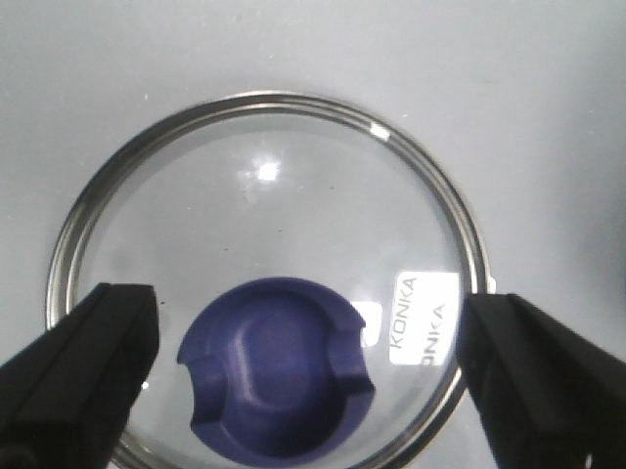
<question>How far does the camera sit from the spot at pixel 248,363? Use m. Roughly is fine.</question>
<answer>0.14 m</answer>
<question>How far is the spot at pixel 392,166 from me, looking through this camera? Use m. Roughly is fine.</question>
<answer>0.19 m</answer>
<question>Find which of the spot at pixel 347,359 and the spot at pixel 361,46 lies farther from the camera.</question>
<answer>the spot at pixel 361,46</answer>
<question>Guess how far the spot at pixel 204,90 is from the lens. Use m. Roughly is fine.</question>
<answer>0.18 m</answer>
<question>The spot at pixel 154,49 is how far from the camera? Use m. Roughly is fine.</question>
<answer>0.17 m</answer>
